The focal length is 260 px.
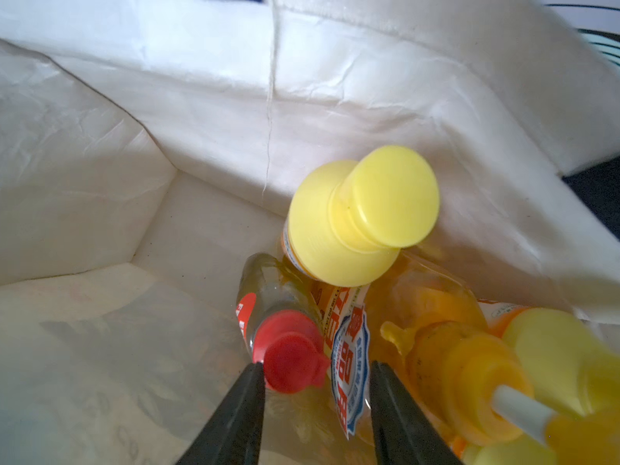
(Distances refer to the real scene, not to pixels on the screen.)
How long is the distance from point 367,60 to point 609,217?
105 millimetres

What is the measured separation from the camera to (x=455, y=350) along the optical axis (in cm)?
9.2

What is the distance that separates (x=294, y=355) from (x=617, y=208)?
0.130 meters

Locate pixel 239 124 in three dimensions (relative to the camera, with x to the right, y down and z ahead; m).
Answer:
(-0.039, -0.056, 0.145)

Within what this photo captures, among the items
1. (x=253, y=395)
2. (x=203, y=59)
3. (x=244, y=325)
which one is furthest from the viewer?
(x=244, y=325)

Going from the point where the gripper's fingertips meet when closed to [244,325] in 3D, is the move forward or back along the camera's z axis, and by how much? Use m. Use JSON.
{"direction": "forward", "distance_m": 0.037}

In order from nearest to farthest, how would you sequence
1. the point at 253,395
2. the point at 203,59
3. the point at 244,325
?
the point at 253,395
the point at 203,59
the point at 244,325

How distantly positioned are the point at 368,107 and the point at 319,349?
0.096 m

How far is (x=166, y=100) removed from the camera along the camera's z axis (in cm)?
14.3

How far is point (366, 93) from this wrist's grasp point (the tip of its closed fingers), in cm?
10.3

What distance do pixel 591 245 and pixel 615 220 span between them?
12mm

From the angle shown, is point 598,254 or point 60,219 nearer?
point 598,254

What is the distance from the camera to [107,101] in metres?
0.170

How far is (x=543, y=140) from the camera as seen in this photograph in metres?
0.095

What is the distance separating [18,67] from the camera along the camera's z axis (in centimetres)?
12.0

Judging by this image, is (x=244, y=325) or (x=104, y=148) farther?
(x=104, y=148)

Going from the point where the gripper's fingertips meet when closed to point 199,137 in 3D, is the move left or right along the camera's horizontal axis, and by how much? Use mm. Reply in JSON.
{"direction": "left", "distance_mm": 75}

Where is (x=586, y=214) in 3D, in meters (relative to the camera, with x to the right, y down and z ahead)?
(0.107, -0.006, 0.100)

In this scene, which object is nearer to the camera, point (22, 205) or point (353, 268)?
point (353, 268)

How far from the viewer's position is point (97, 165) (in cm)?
18.3

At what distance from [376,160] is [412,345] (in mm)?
75

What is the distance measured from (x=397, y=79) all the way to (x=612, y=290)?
4.76 inches

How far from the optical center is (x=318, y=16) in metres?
0.085

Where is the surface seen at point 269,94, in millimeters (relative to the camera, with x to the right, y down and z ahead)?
(-17, -56, 113)

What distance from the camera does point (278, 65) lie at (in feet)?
0.326

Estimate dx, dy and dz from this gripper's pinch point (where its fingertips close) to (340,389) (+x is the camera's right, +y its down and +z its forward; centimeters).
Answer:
(1.3, 2.0, 2.9)

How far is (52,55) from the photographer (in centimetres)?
11.9
